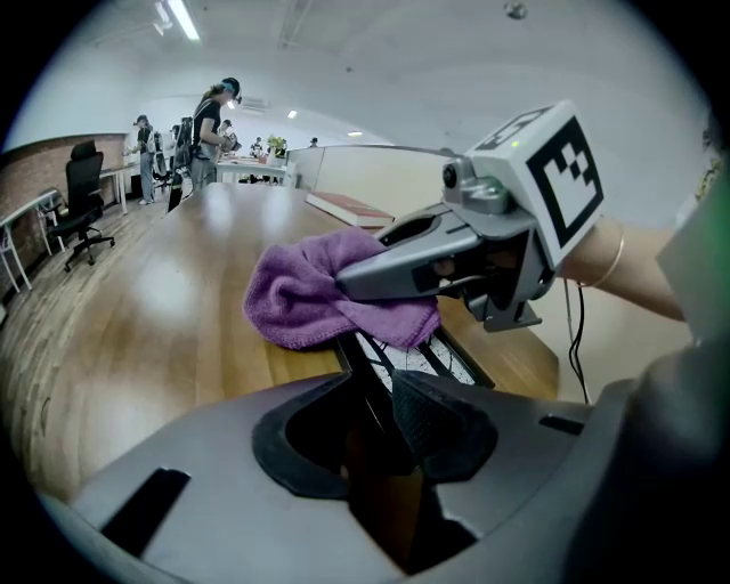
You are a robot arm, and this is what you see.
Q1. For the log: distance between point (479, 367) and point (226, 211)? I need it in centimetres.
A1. 49.1 cm

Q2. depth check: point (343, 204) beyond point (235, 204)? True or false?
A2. true

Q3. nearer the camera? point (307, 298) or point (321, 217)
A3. point (307, 298)

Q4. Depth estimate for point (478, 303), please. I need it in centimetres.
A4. 11.9 cm

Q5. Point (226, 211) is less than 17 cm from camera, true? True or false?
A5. false

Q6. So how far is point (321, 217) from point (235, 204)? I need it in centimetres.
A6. 21.5 cm

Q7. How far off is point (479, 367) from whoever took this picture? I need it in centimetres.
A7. 14.0 cm

